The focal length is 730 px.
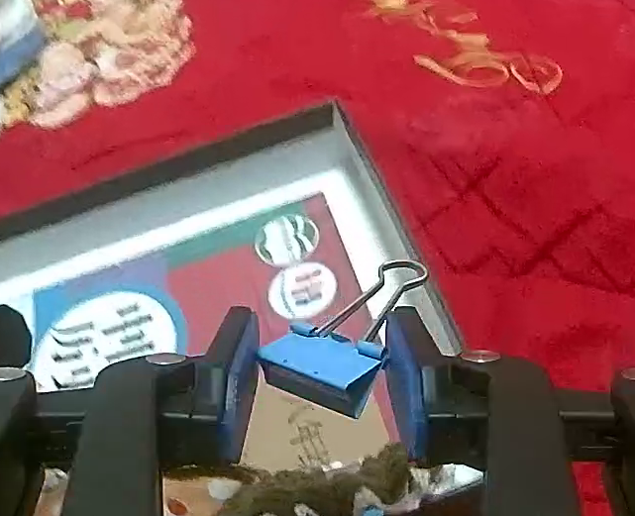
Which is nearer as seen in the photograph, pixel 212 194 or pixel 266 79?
pixel 212 194

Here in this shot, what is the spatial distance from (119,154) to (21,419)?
0.377 metres

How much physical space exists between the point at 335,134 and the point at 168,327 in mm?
125

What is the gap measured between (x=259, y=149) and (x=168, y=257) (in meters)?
0.070

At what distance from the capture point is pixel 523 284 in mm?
292

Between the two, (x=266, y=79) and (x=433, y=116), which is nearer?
(x=433, y=116)

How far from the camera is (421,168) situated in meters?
0.350

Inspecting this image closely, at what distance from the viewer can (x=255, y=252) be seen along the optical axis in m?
0.344

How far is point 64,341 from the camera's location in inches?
13.21

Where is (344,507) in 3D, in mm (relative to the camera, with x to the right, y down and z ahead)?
(7, 69, 194)

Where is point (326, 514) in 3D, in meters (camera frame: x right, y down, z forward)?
(0.002, 0.070, 0.193)

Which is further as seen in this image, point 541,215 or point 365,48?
point 365,48

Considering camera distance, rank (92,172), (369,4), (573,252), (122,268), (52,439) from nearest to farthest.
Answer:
(52,439)
(573,252)
(122,268)
(92,172)
(369,4)

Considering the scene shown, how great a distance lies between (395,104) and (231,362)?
30.6 cm

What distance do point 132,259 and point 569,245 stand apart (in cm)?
20.7

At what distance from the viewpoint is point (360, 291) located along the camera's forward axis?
31.3 cm

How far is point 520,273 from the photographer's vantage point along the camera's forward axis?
0.299m

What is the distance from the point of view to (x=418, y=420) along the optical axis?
96mm

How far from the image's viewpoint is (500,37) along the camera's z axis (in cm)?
42.5

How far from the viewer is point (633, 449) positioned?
3.07 inches

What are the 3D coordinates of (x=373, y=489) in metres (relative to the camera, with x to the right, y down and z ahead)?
(0.015, 0.064, 0.196)

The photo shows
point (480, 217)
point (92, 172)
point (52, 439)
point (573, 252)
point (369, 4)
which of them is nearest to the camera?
point (52, 439)

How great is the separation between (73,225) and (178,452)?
0.969ft
